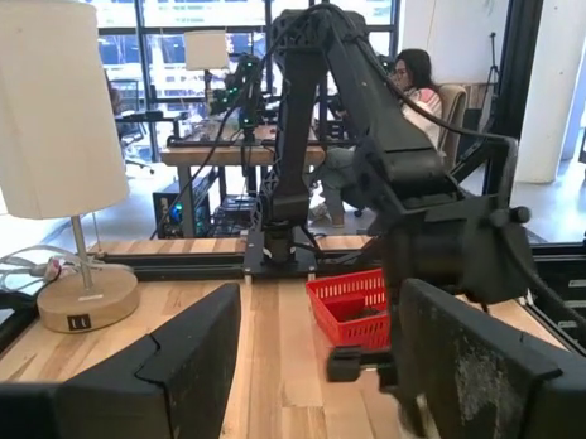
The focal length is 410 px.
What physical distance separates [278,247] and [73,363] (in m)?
0.34

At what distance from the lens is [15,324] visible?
55.4 centimetres

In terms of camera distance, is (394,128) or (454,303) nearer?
(454,303)

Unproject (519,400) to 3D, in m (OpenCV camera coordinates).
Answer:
(0.034, 0.027, 0.061)

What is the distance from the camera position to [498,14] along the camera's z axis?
407.5 cm

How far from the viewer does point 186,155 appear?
1.91 m

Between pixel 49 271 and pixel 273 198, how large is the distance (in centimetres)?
36.0

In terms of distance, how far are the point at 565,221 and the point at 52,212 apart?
358.3cm

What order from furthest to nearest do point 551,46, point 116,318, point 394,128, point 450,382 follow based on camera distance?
point 551,46, point 116,318, point 394,128, point 450,382

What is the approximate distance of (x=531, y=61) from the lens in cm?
60.2

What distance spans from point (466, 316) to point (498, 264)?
0.757ft

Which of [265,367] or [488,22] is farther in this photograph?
[488,22]

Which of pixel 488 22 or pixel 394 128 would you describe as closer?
pixel 394 128

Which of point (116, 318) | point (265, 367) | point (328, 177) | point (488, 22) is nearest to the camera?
point (265, 367)

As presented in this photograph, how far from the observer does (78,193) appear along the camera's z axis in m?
0.50

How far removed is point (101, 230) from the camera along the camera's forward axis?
316.6 centimetres

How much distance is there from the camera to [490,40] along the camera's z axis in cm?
414.5

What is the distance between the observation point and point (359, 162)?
374 mm

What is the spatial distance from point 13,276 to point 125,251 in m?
0.21

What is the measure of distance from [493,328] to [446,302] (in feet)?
0.05

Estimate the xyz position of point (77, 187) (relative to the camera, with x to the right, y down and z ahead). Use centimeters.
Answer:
(-26.6, -4.0, 50.1)

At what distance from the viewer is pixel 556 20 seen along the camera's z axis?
3595mm

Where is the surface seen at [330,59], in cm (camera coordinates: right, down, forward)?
(3.9, -16.9, 43.4)
